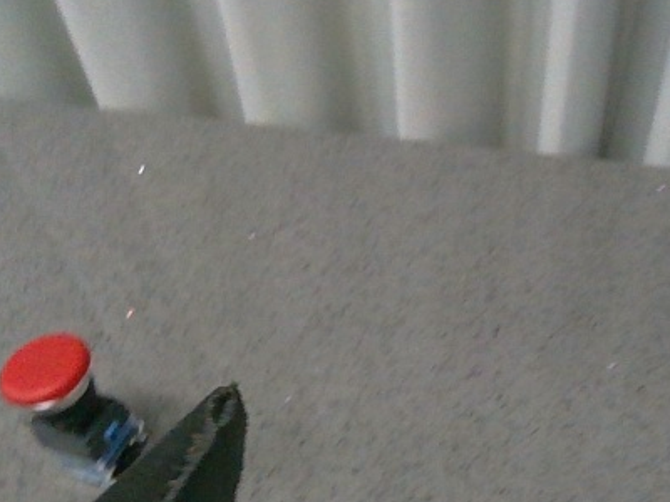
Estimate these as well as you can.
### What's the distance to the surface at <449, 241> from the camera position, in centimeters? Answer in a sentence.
In this image, the depth of the surface at <449, 241> is roughly 44.4 cm.

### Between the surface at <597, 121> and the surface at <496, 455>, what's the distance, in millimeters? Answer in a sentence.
The real-world distance between the surface at <597, 121> and the surface at <496, 455> is approximately 289 mm.

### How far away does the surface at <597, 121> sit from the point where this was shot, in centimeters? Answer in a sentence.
The surface at <597, 121> is at a depth of 49.2 cm.

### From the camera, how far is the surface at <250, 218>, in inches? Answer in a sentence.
Measured from the camera, the surface at <250, 218> is 19.3 in away.

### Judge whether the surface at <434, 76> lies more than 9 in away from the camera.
Yes

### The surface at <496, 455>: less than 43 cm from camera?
Yes

